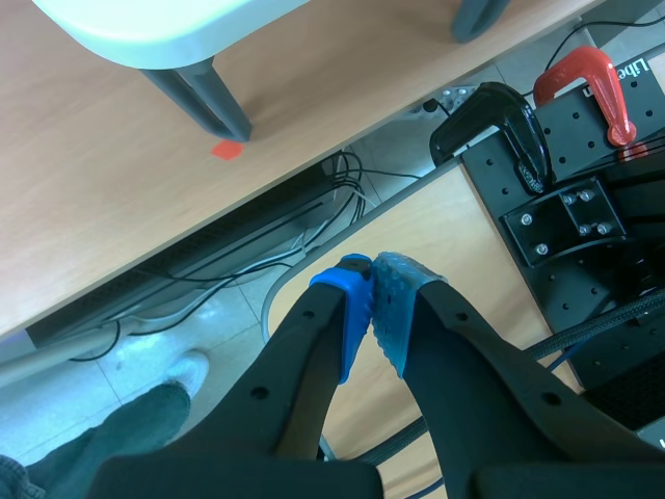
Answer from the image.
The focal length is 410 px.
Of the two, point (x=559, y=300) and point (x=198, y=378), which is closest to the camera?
point (x=559, y=300)
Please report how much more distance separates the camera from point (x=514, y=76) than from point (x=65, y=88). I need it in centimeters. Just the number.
72.7
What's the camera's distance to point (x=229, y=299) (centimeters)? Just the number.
117.9
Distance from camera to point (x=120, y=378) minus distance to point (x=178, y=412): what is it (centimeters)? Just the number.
18.5
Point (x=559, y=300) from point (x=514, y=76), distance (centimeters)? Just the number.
96.5
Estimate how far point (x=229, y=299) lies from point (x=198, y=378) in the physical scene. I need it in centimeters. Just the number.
23.2
